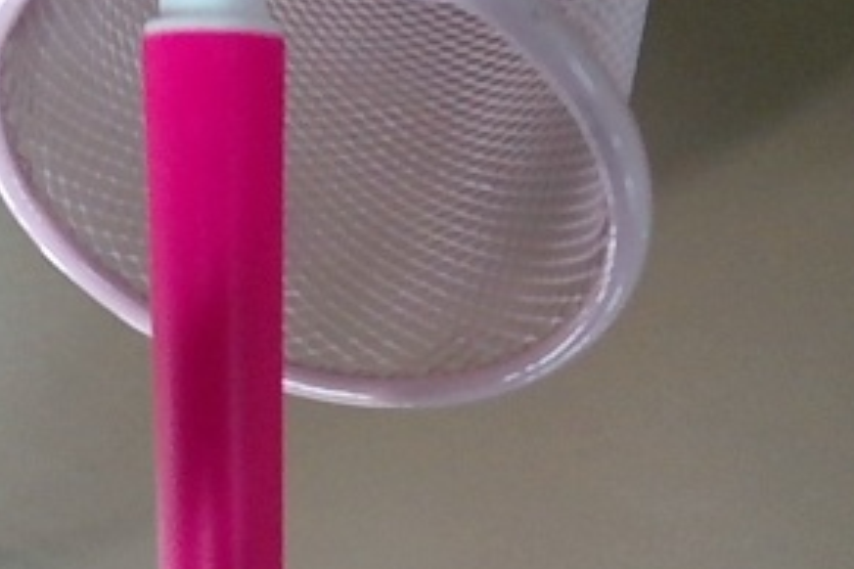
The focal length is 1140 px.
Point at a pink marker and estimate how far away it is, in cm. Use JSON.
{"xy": [212, 45], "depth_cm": 10.3}
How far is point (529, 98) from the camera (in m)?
0.187
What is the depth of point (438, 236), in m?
0.187
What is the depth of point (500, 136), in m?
0.189
